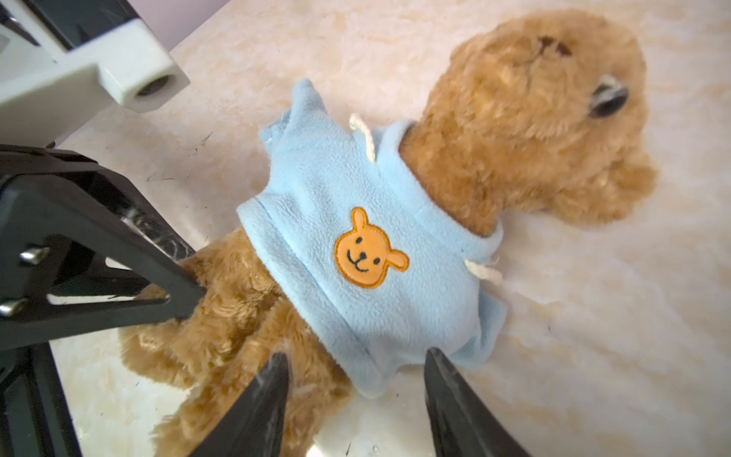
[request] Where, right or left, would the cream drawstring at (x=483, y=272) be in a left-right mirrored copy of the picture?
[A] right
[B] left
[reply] B
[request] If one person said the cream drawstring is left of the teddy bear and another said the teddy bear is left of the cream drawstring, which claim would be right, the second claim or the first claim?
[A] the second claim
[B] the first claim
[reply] A
